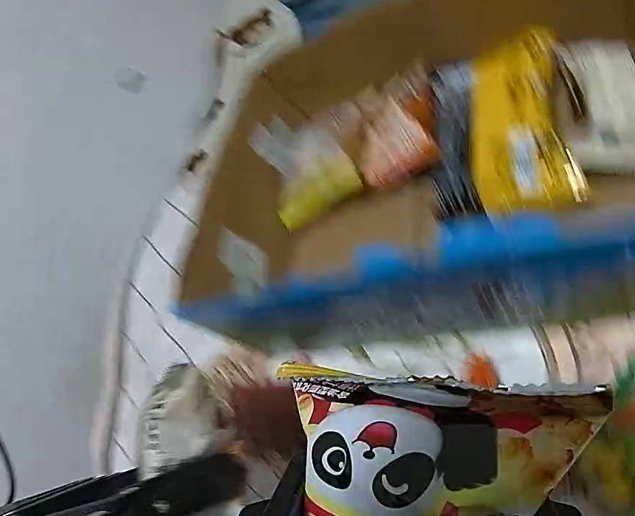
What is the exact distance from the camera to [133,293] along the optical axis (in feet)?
1.965

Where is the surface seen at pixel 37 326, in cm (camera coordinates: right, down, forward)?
(-70.6, 12.7, 97.3)

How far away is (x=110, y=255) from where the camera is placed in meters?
1.165

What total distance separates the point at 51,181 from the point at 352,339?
109.3 cm

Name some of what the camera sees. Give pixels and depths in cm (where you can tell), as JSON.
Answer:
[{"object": "white wall", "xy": [6, 104]}, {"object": "yellow panda chip bag", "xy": [419, 510], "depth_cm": 7.6}]

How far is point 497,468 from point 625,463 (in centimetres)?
19.3

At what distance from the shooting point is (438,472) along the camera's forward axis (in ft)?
0.256

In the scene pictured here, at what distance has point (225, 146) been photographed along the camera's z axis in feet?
1.325

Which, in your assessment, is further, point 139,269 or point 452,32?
point 139,269

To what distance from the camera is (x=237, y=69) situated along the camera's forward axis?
143.1 cm

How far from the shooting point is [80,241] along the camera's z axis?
1.108m

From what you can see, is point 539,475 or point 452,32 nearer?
point 539,475

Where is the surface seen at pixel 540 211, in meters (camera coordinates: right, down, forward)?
(0.142, -0.035, 0.271)

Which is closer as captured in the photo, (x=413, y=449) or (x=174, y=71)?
(x=413, y=449)

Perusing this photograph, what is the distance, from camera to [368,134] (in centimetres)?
40.0

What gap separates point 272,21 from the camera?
1.438 m

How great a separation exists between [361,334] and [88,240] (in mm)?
1050

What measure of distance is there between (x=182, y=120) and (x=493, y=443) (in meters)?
1.508
